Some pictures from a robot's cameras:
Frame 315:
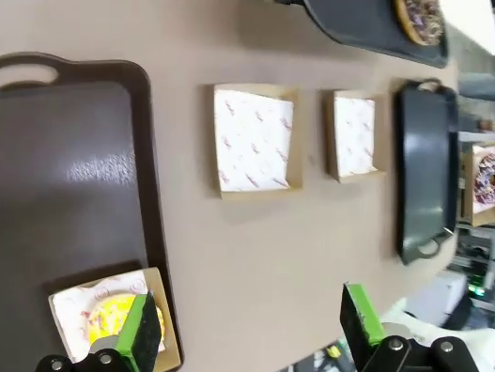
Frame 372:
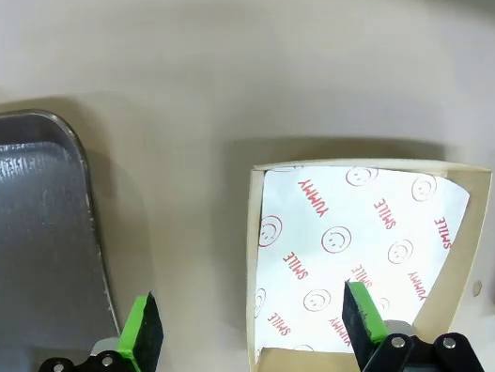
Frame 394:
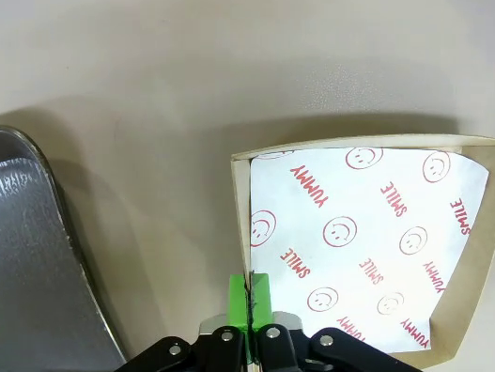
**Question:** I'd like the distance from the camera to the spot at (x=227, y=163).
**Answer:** 0.155 m

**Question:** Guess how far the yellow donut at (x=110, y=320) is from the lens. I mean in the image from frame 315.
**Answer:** 0.339 m

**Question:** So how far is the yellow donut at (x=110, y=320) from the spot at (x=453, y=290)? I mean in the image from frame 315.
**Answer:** 2.280 m

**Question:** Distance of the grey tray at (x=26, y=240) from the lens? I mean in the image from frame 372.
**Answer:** 0.183 m

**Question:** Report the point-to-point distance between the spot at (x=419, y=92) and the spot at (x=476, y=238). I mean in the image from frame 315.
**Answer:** 1.885 m

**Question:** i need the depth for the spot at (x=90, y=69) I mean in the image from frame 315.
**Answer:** 0.316 m

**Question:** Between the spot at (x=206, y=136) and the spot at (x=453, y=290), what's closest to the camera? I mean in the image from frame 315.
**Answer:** The spot at (x=206, y=136)

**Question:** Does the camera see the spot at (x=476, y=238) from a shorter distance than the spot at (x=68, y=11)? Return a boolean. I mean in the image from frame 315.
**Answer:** False

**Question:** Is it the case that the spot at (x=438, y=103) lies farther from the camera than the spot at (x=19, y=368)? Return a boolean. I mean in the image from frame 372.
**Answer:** False

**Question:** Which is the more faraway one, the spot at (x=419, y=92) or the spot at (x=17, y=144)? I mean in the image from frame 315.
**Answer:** The spot at (x=419, y=92)

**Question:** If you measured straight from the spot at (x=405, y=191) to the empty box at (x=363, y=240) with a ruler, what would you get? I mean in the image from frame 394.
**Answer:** 0.032 m

